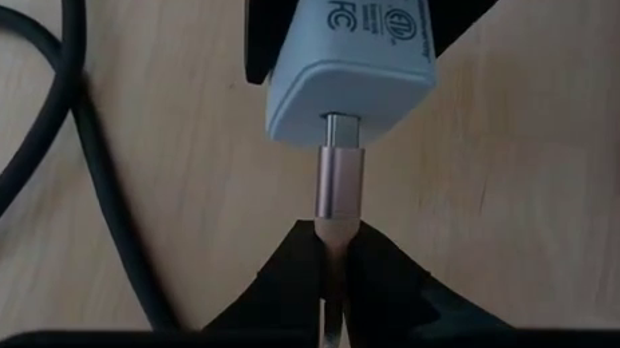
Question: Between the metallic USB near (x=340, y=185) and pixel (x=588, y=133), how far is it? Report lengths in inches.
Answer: 5.2 inches

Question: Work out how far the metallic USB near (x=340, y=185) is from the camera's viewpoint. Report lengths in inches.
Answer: 3.6 inches

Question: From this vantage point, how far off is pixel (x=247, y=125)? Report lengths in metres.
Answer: 0.178 metres

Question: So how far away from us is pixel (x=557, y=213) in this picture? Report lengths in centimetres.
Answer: 16.7 centimetres

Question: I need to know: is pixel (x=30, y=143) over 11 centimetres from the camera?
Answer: Yep

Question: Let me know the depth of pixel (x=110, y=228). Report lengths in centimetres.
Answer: 16.8 centimetres

